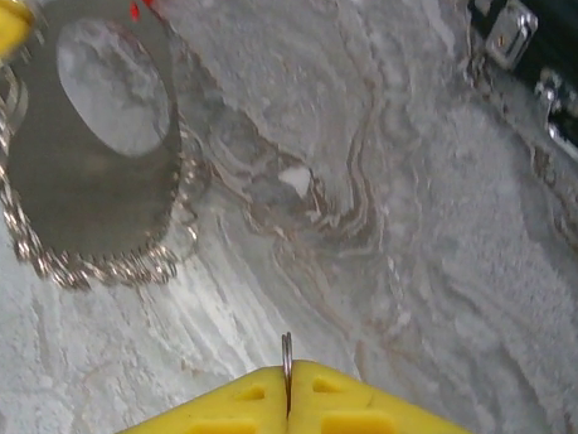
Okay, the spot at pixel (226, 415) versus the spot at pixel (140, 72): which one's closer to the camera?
the spot at pixel (226, 415)
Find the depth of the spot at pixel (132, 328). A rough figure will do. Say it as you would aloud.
twenty-seven centimetres
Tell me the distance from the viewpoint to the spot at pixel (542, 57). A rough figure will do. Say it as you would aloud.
twenty-nine centimetres
